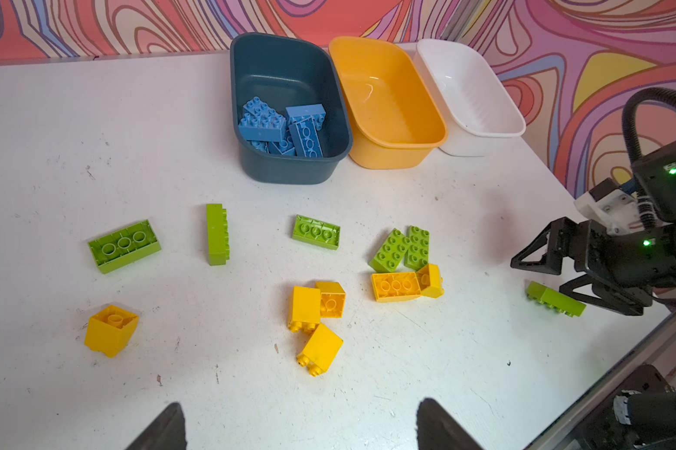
To get to the blue lego at <302, 131> in this view, which way must the glossy lime brick at <128, 244> slide, left or right?
right

On screen, must the glossy lime brick at <128, 244> move down or up to reach the blue lego at <302, 131>?
up

Camera directions only: what left/right, up/down and forward/back move takes the blue brick at <259, 128> to the blue lego at <302, 131>? [centimetres] No need to be exact. Positive means right and down and forward.
(6, 0, 0)

Picture the gripper moving 10 cm forward the way it points: would its fingertips end up short of the glossy lime brick at <128, 244>?
yes

